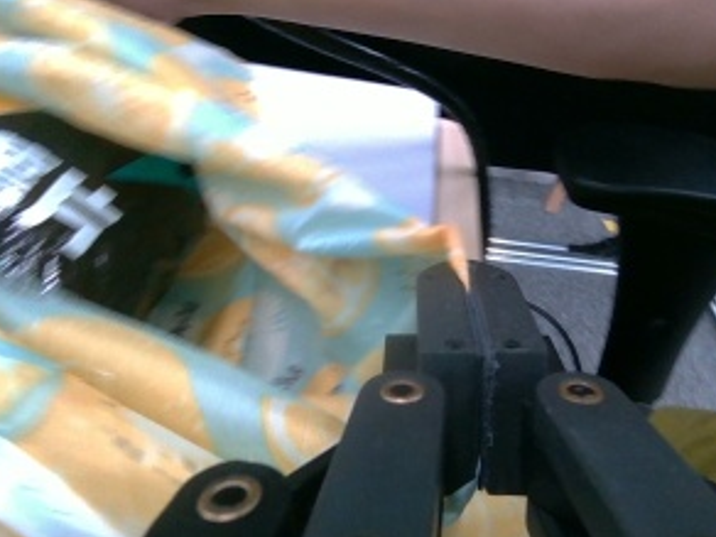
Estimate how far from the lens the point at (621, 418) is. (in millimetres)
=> That's 63 mm.
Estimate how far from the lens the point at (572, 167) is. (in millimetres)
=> That's 322 mm.
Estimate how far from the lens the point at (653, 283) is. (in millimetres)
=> That's 371 mm.
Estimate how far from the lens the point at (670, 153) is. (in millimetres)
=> That's 323 mm.
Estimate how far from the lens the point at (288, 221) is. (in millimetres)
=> That's 139 mm.
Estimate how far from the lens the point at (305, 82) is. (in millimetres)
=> That's 392 mm.
